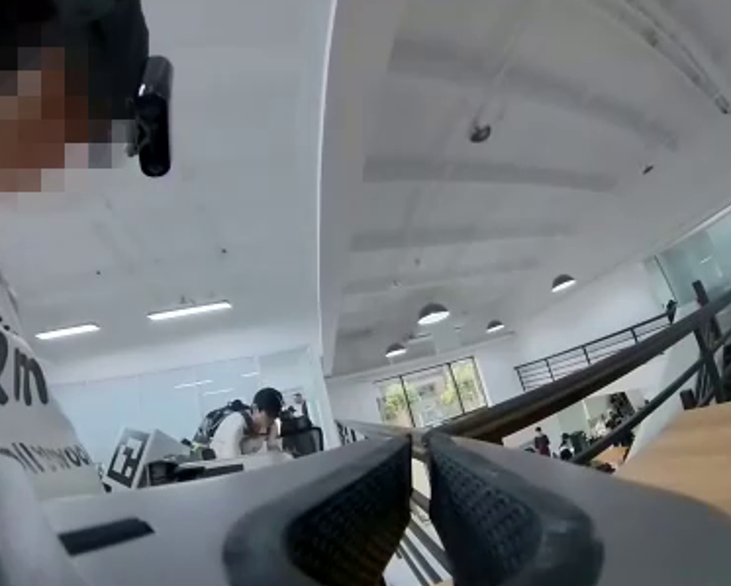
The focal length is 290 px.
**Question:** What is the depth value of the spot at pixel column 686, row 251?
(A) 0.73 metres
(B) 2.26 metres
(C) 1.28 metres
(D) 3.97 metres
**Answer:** (D) 3.97 metres

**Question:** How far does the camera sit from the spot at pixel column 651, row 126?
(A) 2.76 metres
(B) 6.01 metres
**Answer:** (A) 2.76 metres

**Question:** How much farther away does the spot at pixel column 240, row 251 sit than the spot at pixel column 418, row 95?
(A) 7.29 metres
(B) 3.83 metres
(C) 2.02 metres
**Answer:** (C) 2.02 metres

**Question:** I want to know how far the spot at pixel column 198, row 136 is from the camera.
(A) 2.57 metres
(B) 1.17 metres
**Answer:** (A) 2.57 metres

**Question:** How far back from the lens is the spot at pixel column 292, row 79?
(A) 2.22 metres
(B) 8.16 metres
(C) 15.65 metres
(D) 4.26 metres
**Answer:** (A) 2.22 metres

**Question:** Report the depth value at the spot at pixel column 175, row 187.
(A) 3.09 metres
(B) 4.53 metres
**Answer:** (A) 3.09 metres

